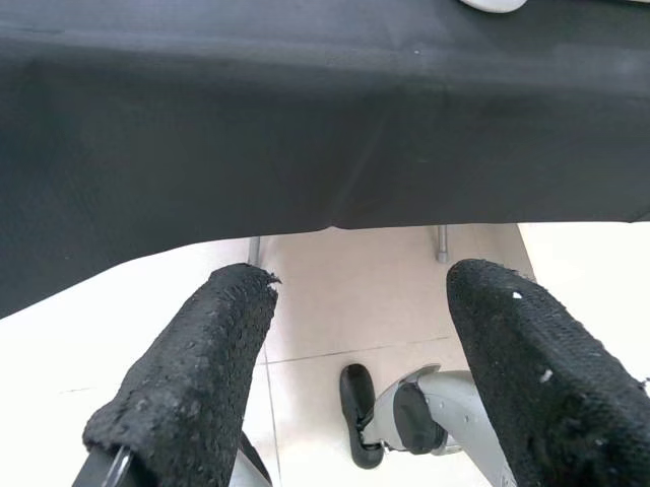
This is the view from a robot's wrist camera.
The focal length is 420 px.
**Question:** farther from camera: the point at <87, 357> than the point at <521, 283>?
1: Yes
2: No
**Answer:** 1

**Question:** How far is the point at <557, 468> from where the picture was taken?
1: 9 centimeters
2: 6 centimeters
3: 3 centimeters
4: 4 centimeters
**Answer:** 2

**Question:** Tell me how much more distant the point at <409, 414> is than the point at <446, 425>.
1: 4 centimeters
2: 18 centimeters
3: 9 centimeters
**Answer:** 3

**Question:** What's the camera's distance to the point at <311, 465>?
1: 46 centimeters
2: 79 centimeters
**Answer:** 2

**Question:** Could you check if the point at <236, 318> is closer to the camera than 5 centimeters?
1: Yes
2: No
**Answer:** 2

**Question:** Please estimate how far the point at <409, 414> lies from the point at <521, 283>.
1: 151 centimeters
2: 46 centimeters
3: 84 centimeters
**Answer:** 2

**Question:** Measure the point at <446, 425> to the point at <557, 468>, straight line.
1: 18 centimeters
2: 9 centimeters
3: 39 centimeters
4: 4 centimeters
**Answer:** 3

